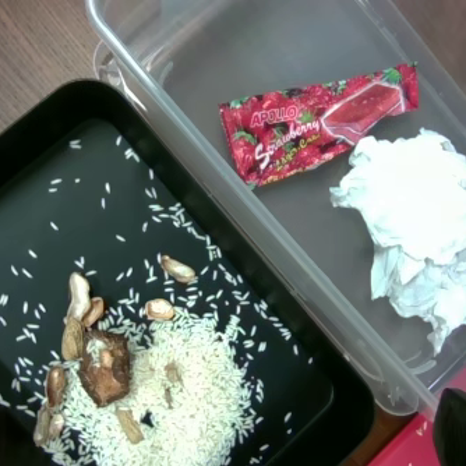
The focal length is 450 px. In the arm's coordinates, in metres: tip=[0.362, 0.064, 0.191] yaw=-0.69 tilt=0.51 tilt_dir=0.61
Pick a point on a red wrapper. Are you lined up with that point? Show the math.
Red wrapper: at (318, 120)
Going straight down, the gripper lands at: (171, 316)
Gap right in the image ≈ 0.094 m
Gap up in the image ≈ 0.128 m
Image right, in the arm's axes = (cos(yaw), sin(yaw)) = (cos(-0.69), sin(-0.69)) = (0.771, -0.637)
Image up, in the arm's axes = (-sin(yaw), cos(yaw)) = (0.637, 0.771)
Move = gap right * image right + gap up * image up = 0.094 * (0.771, -0.637) + 0.128 * (0.637, 0.771) = (0.154, 0.039) m
Target = tip + move = (0.362, 0.064) + (0.154, 0.039) = (0.516, 0.103) m
Length of the move = sqrt(0.154^2 + 0.039^2) = 0.159 m
Lined up (within 0.02 m)? 0.159 >= 0.02, so no
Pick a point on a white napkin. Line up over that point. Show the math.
White napkin: at (438, 230)
Going straight down, the gripper lands at: (171, 316)
Gap right in the image ≈ 0.168 m
Gap up in the image ≈ 0.056 m
Image right, in the arm's axes = (cos(yaw), sin(yaw)) = (cos(-0.69), sin(-0.69)) = (0.771, -0.637)
Image up, in the arm's axes = (-sin(yaw), cos(yaw)) = (0.637, 0.771)
Move = gap right * image right + gap up * image up = 0.168 * (0.771, -0.637) + 0.056 * (0.637, 0.771) = (0.165, -0.064) m
Target = tip + move = (0.362, 0.064) + (0.165, -0.064) = (0.527, 0.000) m
Length of the move = sqrt(0.165^2 + (-0.064)^2) = 0.177 m
Lined up before the move (within 0.02 m)? 0.177 >= 0.02, so no
